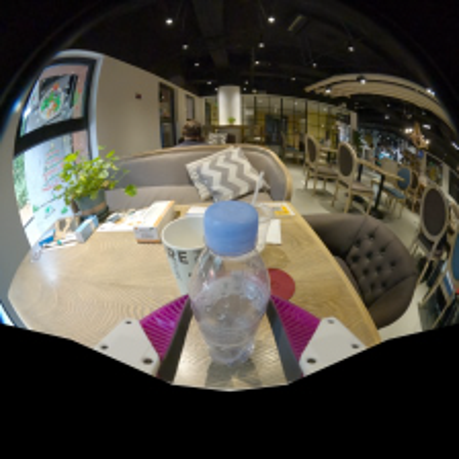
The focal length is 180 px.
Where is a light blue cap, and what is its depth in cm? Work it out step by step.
Location: (230, 226)
Edge pixels: (205, 228), (257, 228)
Apparent size = 257 - 205 = 52 px
Real size ≈ 2.7 cm
Depth = focal length * real size / apparent size = 180 * 2.7 / 52 = 9.3 cm
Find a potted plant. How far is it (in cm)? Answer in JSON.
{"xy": [85, 185], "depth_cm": 45.1}
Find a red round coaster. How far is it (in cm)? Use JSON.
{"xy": [283, 285], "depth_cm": 32.4}
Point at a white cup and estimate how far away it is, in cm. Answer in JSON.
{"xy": [189, 230], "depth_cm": 28.8}
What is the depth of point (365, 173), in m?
4.575
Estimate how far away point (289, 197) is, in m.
1.065
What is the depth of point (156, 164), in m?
1.413
